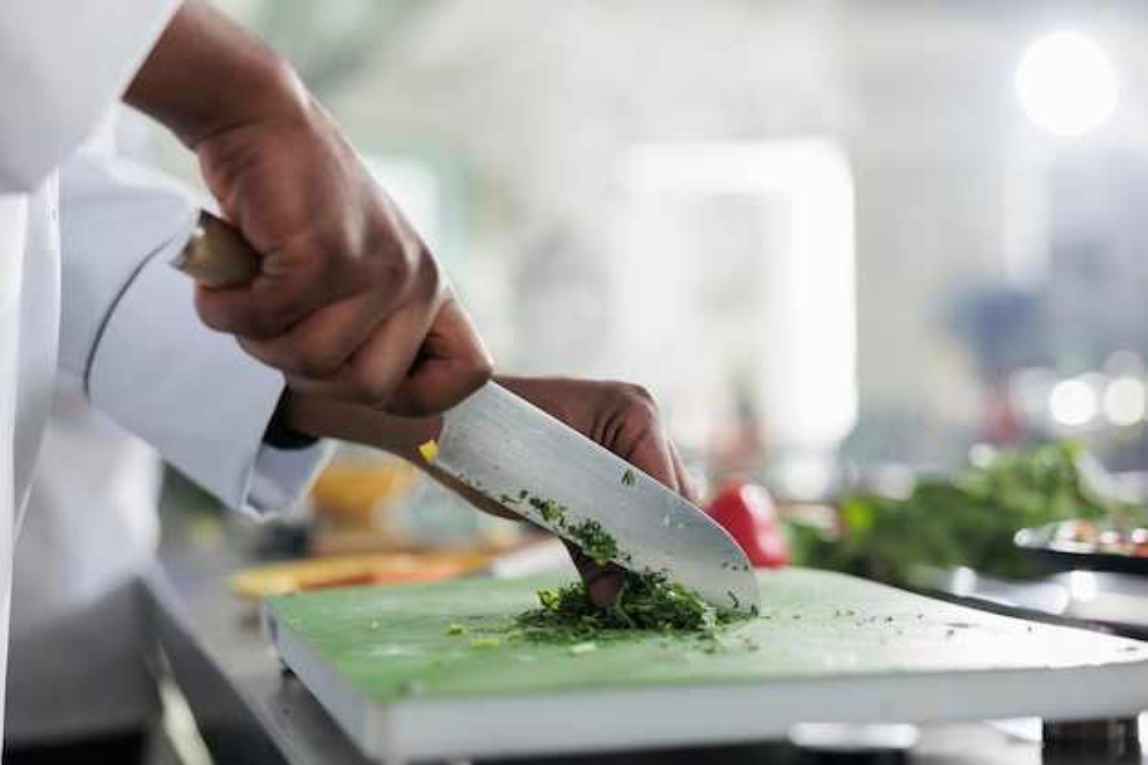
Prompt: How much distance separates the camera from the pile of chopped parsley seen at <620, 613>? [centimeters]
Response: 95.7

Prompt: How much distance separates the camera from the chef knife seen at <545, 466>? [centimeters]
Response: 95.4

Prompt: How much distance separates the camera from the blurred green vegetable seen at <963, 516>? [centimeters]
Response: 131.1

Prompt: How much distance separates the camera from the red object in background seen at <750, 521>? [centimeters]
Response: 132.9

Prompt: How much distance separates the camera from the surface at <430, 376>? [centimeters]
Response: 89.3

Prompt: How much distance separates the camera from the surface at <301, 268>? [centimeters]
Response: 82.9

